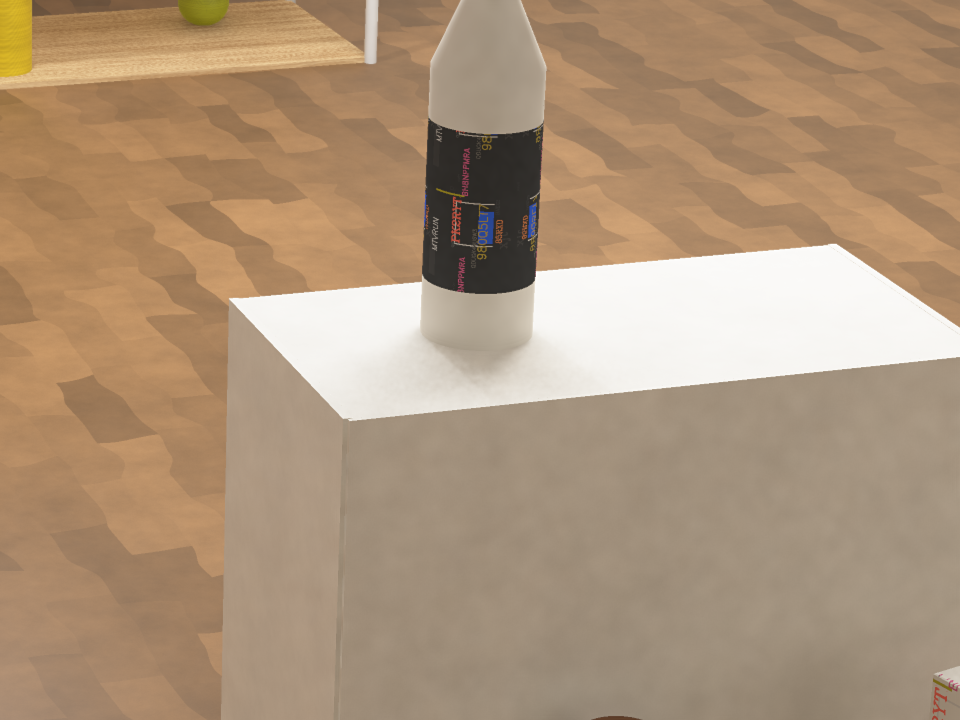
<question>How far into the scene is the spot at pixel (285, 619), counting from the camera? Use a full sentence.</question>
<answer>The spot at pixel (285, 619) sits 2.3m from the camera.</answer>
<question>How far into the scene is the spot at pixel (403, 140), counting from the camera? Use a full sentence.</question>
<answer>The spot at pixel (403, 140) sits 3.9m from the camera.</answer>
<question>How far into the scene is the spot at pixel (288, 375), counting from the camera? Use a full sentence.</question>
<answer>The spot at pixel (288, 375) sits 2.3m from the camera.</answer>
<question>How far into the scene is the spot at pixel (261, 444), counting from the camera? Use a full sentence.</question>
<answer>The spot at pixel (261, 444) sits 2.3m from the camera.</answer>
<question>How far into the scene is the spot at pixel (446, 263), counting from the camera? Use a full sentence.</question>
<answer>The spot at pixel (446, 263) sits 2.3m from the camera.</answer>
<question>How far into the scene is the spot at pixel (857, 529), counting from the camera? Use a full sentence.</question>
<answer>The spot at pixel (857, 529) sits 2.4m from the camera.</answer>
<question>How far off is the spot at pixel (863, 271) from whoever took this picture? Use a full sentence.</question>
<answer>Seen from the camera, the spot at pixel (863, 271) lies at a depth of 2.5m.</answer>
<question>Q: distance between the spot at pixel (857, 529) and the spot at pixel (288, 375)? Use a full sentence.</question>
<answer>Measured in 3D, the distance from the spot at pixel (857, 529) to the spot at pixel (288, 375) is 0.4m.</answer>
